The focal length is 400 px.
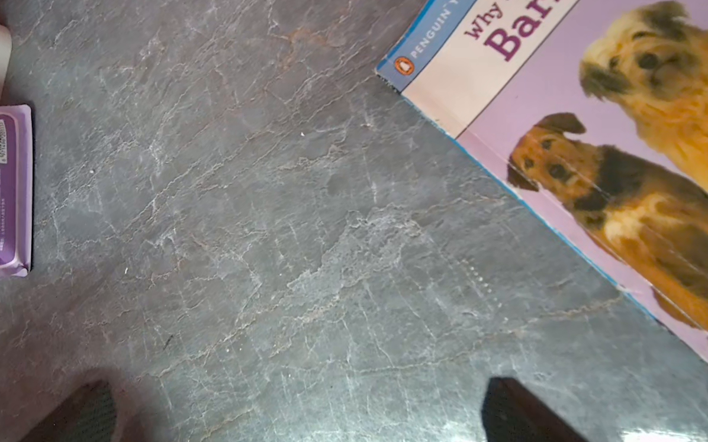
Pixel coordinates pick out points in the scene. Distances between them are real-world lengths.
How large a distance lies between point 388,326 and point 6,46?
1.607ft

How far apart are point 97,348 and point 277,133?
252mm

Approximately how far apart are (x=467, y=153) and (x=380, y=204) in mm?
57

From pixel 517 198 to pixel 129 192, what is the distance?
0.979 feet

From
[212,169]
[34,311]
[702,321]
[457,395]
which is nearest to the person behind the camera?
[702,321]

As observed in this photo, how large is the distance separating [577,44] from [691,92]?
4.8 cm

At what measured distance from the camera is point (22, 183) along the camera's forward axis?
358 mm

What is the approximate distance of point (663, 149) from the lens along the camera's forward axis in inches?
7.98

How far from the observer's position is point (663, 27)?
0.20 meters

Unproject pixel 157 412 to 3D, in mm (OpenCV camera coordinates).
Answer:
(-161, 143, 317)

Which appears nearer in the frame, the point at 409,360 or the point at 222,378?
the point at 409,360

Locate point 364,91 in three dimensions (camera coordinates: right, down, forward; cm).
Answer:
(0.6, -7.8, 25.4)

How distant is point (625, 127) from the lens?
0.21 m

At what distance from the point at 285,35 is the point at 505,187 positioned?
0.565ft

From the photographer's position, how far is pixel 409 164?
0.25m

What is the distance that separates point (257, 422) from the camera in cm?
28.7

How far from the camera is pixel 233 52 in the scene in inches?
11.23

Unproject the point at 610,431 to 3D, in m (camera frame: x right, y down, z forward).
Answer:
(0.119, 0.091, 0.223)

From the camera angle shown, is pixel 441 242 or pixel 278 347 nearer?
pixel 441 242

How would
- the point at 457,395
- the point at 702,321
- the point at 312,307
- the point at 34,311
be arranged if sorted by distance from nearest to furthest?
the point at 702,321 → the point at 457,395 → the point at 312,307 → the point at 34,311

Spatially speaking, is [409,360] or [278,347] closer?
[409,360]

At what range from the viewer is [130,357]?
328 mm

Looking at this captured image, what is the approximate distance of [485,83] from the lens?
0.23m
